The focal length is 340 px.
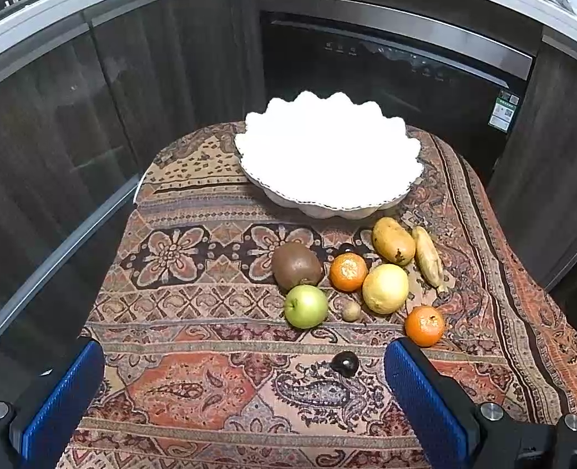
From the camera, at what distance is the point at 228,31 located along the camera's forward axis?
0.666 metres

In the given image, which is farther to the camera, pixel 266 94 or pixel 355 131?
pixel 266 94

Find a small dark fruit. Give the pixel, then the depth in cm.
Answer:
(344, 363), 33.2 cm

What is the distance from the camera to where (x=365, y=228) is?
47.5cm

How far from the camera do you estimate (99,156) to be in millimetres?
512

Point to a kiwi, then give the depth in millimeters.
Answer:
[296,265], 382 millimeters

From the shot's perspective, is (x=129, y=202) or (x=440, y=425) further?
(x=129, y=202)

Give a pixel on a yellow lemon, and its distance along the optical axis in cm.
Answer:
(385, 288), 36.0 cm

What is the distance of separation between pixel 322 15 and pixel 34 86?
1.823 ft

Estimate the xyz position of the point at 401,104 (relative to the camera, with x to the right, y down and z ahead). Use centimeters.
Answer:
(25.1, -27.8, 67.3)

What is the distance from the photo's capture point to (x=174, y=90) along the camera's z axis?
608mm

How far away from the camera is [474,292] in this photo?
0.398 meters

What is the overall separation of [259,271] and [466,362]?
0.277 m

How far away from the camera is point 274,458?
28.1 cm

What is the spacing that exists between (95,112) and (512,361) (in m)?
0.703

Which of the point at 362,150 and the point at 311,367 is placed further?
the point at 362,150

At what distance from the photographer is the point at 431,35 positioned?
52.2cm

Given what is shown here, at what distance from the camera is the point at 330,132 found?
0.582 meters

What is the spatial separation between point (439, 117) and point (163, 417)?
0.714 meters

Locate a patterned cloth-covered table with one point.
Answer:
(203, 392)

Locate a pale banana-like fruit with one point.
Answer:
[426, 256]

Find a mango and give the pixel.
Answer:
(392,240)

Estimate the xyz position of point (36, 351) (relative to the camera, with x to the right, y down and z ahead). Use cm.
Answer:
(-48.7, 23.0, 50.5)
